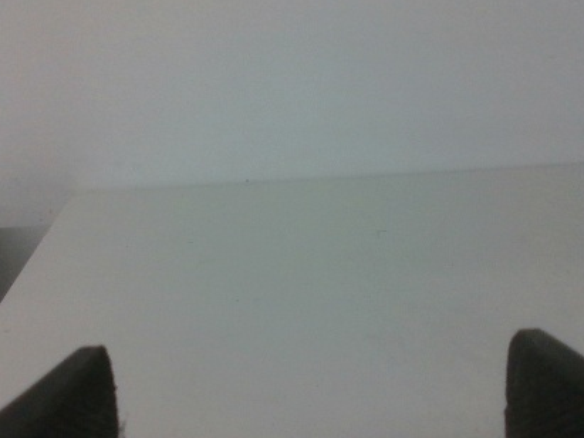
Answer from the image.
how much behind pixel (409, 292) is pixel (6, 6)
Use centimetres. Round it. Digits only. 12
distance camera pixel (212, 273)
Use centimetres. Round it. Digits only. 50
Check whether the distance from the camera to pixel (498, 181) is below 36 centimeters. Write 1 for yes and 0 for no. 0
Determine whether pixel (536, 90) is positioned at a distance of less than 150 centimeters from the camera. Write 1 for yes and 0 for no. 1
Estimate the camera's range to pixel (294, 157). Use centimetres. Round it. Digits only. 64
